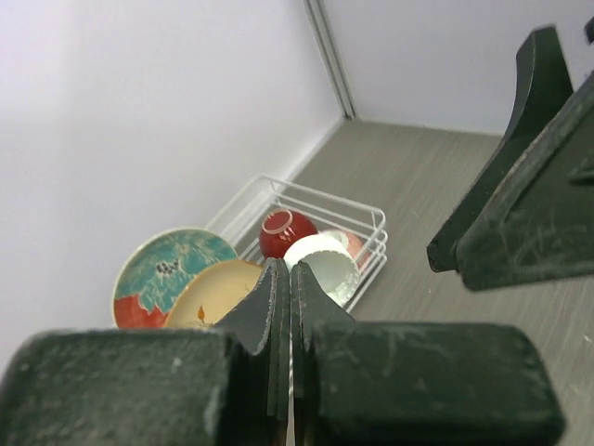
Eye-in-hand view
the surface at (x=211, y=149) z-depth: 73 centimetres.
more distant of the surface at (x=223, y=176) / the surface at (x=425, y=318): The surface at (x=223, y=176).
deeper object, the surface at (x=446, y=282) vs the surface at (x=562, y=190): The surface at (x=446, y=282).
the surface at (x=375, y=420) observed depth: 3 centimetres.
